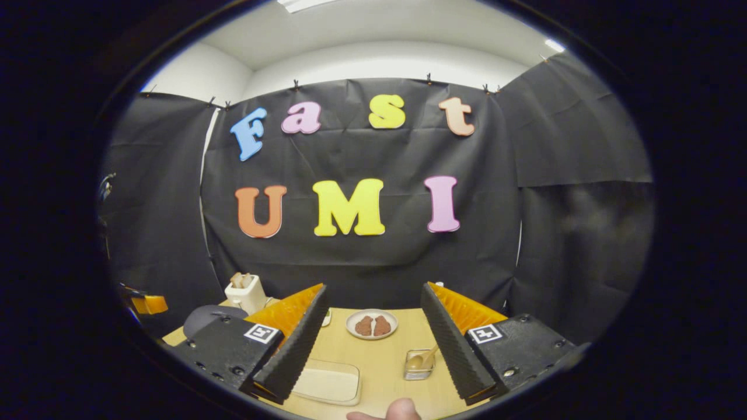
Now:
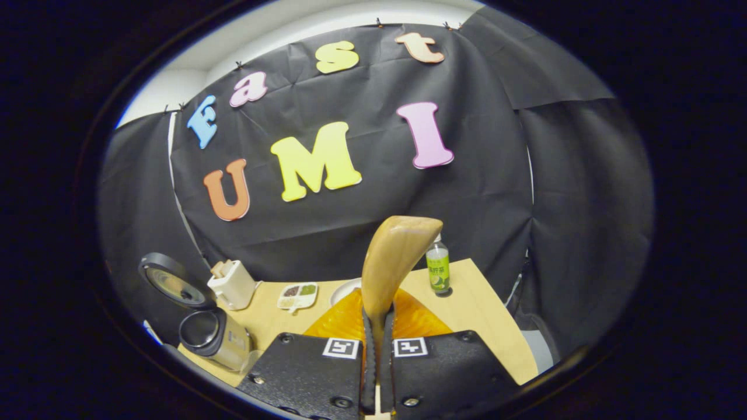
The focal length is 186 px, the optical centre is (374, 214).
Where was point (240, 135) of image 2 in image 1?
[285, 162]
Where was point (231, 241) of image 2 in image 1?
[249, 255]
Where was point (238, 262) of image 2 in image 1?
[256, 277]
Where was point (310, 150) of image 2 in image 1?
[348, 198]
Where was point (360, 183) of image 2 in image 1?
[382, 234]
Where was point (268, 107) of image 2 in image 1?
[317, 145]
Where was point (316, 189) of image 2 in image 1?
[346, 231]
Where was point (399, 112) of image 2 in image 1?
[426, 182]
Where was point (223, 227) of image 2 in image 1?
[243, 240]
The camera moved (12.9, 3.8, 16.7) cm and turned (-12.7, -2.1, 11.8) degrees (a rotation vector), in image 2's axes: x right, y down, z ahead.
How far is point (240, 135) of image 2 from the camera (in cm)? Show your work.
Match in image 1: (285, 162)
Lens distortion: too large to triangulate
Depth by eye: about 63.4 cm
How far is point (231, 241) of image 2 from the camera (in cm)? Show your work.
Match in image 1: (249, 255)
Lens distortion: too large to triangulate
Depth by eye: about 74.2 cm
